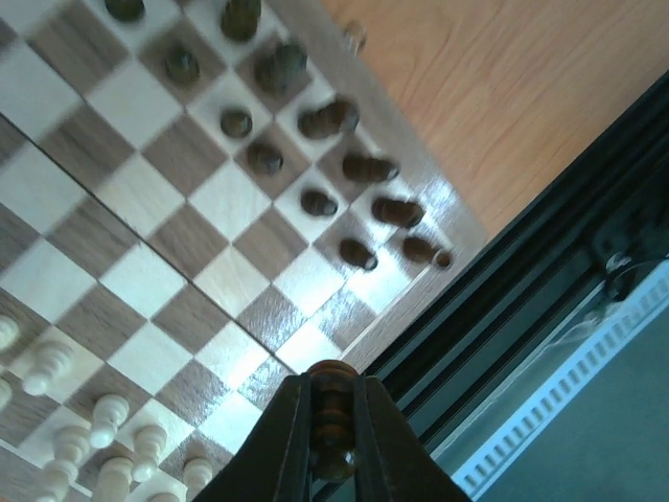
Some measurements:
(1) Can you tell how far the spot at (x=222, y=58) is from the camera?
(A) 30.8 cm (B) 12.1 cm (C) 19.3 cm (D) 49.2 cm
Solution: C
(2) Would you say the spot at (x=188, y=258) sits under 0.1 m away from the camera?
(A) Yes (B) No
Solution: B
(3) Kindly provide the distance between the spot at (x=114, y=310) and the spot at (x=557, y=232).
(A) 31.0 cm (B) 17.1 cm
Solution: A
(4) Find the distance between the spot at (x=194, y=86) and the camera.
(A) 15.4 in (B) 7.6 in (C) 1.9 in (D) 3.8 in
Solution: B
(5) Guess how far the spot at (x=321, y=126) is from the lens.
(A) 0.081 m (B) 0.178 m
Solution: B
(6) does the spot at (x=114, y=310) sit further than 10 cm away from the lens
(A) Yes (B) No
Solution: A
